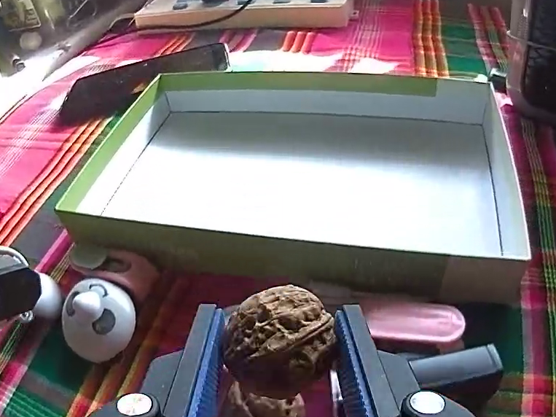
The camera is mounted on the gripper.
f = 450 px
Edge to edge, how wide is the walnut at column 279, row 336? around 0.028 m
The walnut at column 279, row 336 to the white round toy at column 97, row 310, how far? around 0.122 m
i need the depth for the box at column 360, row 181 around 0.260 m
